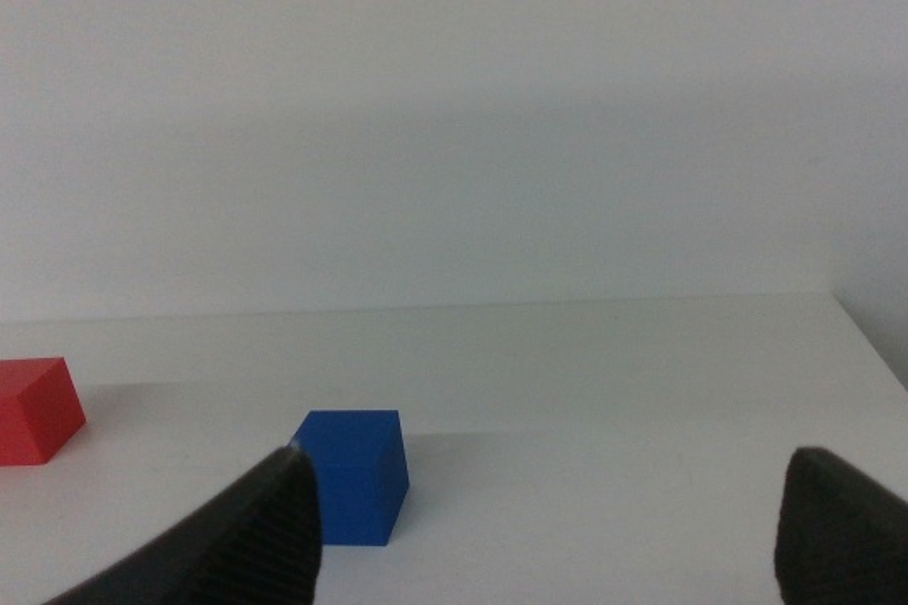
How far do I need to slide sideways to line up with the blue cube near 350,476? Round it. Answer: 3 inches to the left
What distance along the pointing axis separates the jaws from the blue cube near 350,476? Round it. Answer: 9 inches
